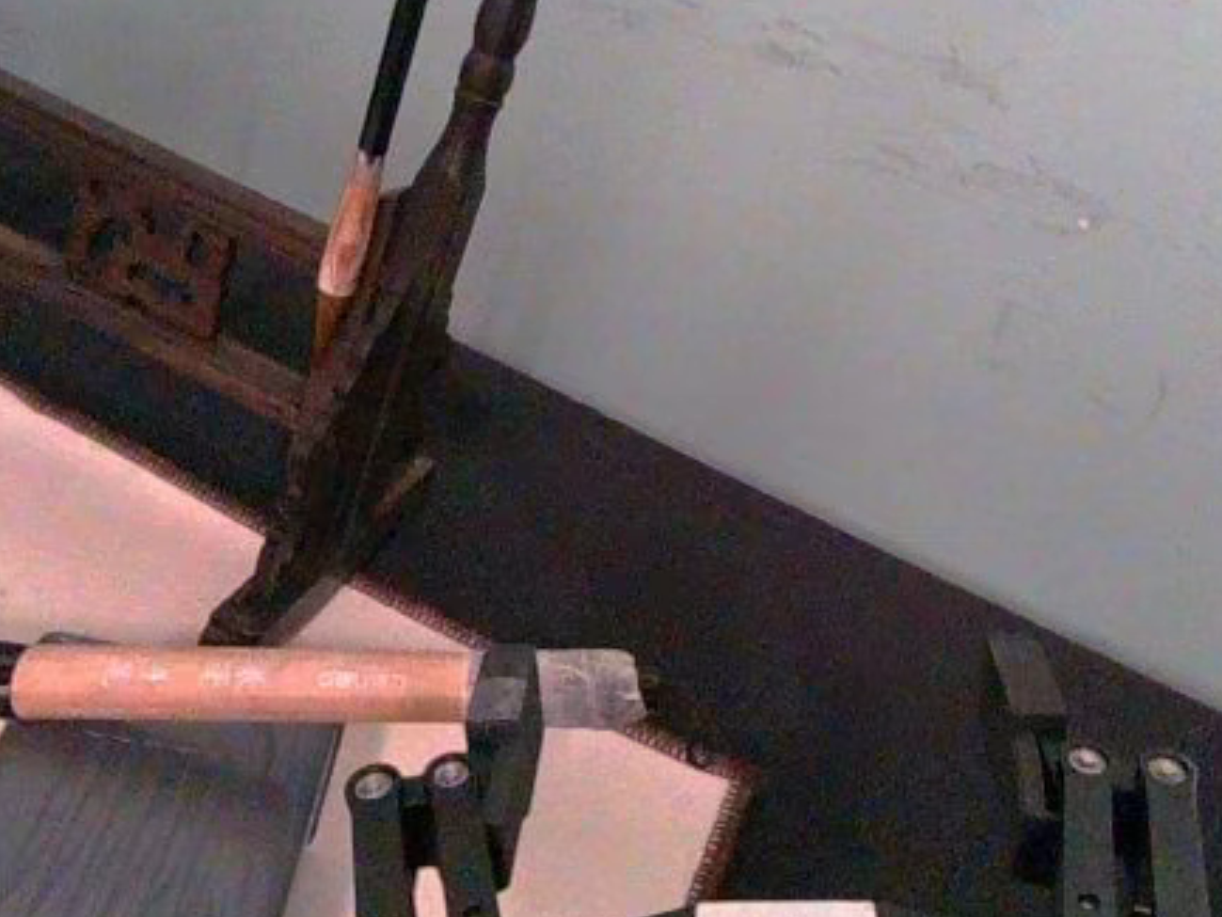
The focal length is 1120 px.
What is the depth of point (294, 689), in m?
0.20
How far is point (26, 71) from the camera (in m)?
0.50
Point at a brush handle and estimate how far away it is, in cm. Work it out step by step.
Position in the image: (60, 678)
Endpoints: (243, 721), (244, 651)
Size in the image = sqrt((244 - 243)**2 + (721 - 651)**2) = 70 px
Physical size ~ 1.3 cm
Distance from the camera = focal length * physical size / size in the image = 1120 * 1.3 / 70 = 20.8 cm
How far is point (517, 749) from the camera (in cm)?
14.6
